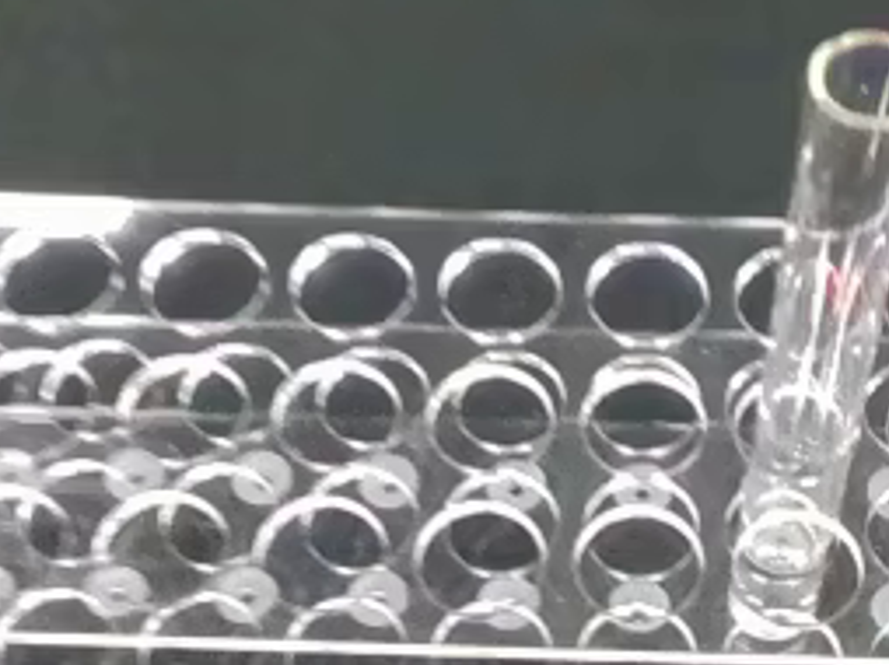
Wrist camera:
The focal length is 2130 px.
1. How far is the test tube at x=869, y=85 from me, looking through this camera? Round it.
I'd estimate 27 centimeters.
